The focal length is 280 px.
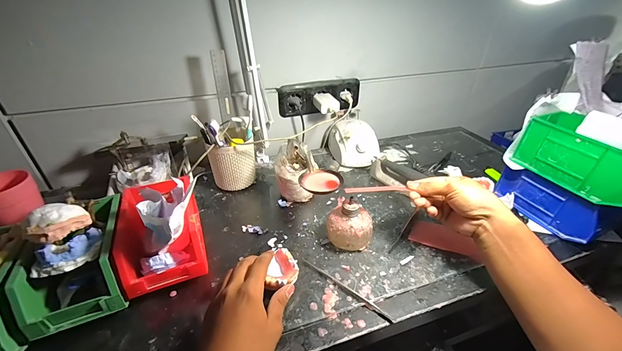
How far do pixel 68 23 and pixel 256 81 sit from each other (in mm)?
337

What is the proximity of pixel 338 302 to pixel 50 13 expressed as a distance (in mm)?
669

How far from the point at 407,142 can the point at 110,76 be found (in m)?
0.725

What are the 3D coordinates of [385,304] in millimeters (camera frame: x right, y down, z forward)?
(104, 177, 386)

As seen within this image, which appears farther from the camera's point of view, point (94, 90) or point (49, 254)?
point (94, 90)

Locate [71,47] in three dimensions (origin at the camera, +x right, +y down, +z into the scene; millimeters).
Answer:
(-440, -234, 511)

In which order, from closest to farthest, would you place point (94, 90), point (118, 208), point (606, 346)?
1. point (606, 346)
2. point (118, 208)
3. point (94, 90)

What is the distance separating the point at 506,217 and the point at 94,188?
80.7 centimetres

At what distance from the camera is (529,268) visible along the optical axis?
351 millimetres

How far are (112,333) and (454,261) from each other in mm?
486

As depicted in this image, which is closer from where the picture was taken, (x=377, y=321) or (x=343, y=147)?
(x=377, y=321)

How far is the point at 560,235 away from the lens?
0.481m

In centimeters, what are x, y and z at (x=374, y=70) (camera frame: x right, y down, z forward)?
(16.4, -26.8, 71.6)

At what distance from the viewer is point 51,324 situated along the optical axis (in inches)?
12.85

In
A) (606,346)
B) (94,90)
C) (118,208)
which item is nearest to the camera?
(606,346)

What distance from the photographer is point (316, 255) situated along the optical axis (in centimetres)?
45.2

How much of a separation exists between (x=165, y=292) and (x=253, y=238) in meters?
0.151

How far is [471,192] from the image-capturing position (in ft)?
1.284

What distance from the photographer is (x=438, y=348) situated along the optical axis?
0.443 meters

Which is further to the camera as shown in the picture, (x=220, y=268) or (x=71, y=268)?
(x=220, y=268)

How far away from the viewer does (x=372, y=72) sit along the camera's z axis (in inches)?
28.26

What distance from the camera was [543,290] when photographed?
0.344 meters

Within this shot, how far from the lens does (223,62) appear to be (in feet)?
1.770
